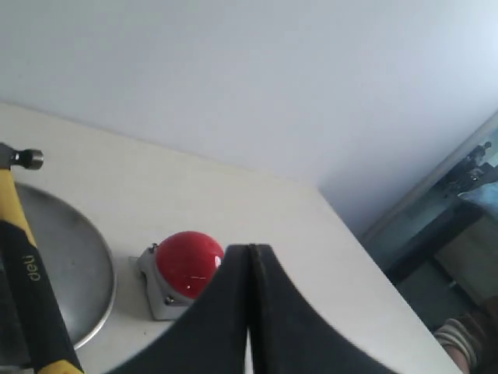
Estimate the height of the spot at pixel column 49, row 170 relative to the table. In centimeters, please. 0.0cm
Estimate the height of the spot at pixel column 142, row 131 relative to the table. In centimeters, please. 2.1cm
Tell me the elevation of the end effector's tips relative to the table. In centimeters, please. 26.0cm
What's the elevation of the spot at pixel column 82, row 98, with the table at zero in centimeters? 4.6cm
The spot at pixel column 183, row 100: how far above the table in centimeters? 10.4cm
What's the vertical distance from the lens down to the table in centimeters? 32.6cm
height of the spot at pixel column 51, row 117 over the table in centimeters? 0.0cm
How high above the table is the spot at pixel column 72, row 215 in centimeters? 1.5cm
